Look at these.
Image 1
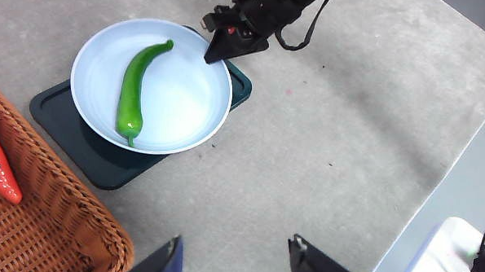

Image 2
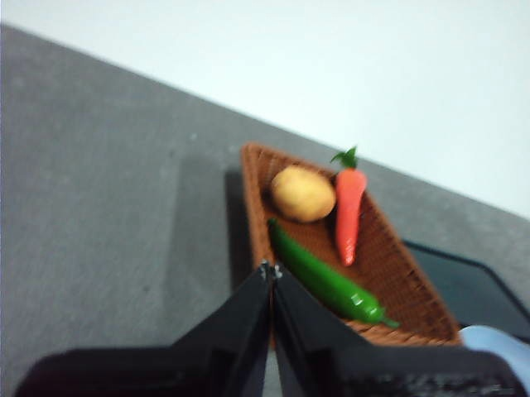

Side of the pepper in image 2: right.
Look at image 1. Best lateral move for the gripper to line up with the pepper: left.
